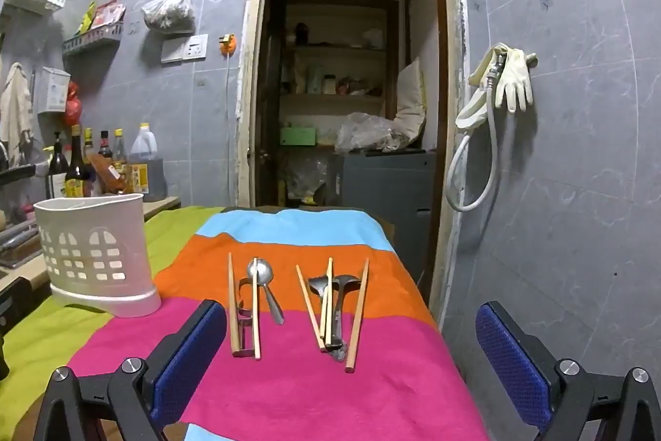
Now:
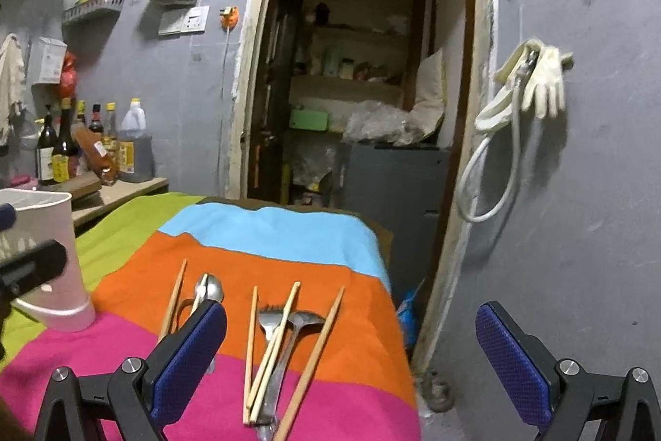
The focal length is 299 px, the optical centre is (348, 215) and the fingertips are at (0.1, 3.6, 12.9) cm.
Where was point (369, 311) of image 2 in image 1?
[392, 272]
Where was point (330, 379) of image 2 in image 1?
[377, 316]
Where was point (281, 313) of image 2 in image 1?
[325, 278]
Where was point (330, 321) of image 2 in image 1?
[364, 281]
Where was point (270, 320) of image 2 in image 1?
[318, 284]
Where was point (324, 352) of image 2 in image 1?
[366, 300]
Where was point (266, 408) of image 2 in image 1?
[335, 337]
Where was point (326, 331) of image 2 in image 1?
[363, 287]
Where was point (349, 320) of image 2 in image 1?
[379, 279]
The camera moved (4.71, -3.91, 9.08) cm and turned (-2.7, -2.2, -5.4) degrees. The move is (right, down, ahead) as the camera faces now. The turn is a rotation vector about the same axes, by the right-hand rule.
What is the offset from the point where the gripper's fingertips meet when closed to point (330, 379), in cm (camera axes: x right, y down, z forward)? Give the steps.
In image 1: (377, 316)
Lens distortion: too large to triangulate
Depth: about 21.9 cm
Right of the camera: about -1.4 cm
Down from the camera: about 13.5 cm
From the fingertips = (right, down, depth) - fingertips = (-1.4, 13.5, 21.9) - (0.1, 3.6, 12.9) = (-1.5, 9.9, 9.0) cm
Between the fingers? no
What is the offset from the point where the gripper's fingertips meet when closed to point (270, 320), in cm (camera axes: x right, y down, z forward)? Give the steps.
In image 1: (318, 284)
Lens distortion: too large to triangulate
Depth: about 27.0 cm
Right of the camera: about -7.5 cm
Down from the camera: about 10.2 cm
From the fingertips = (right, down, depth) - fingertips = (-7.5, 10.2, 27.0) - (0.1, 3.6, 12.9) = (-7.6, 6.6, 14.1) cm
Between the fingers? no
